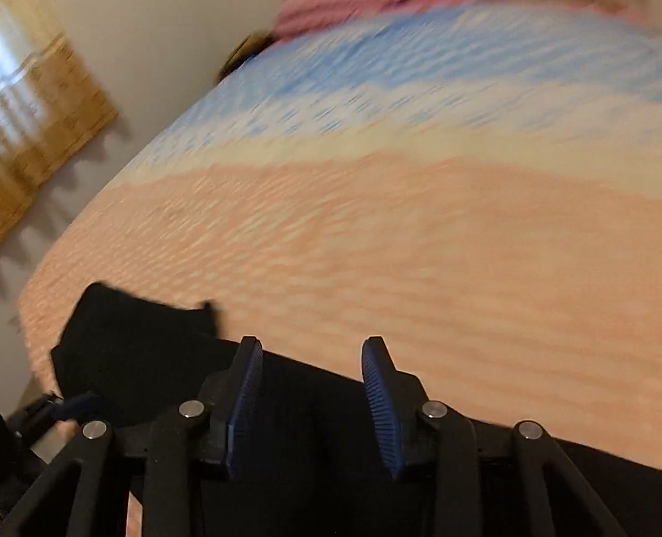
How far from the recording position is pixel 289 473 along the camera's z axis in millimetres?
155

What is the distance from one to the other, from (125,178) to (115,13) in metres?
1.445

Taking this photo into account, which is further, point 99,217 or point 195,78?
point 195,78

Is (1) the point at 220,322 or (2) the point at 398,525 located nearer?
(2) the point at 398,525

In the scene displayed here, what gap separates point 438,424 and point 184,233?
1.350 ft

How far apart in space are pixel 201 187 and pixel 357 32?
2.602ft

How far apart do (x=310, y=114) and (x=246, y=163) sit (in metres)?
0.140

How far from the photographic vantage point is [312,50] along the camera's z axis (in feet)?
2.885

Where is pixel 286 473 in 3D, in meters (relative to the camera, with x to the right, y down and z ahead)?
(-0.022, 0.113, 0.155)

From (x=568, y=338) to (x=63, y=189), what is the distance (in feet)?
6.097

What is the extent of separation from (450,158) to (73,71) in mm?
1803

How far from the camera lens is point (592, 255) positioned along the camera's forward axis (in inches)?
7.12

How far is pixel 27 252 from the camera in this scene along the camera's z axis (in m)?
1.091

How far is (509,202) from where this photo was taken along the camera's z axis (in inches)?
9.47

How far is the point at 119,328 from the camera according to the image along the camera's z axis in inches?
11.81

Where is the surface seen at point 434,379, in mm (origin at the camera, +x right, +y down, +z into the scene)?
(58, 62, 171)

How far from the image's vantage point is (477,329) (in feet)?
0.596

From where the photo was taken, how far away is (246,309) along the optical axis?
265 millimetres

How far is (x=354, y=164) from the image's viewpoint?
0.354 meters

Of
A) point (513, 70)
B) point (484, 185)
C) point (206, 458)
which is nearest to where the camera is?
point (206, 458)

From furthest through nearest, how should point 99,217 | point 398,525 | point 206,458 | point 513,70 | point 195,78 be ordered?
point 195,78 > point 99,217 > point 513,70 > point 398,525 > point 206,458

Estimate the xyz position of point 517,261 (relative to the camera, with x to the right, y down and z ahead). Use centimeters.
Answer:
(12.9, -0.4, 20.3)
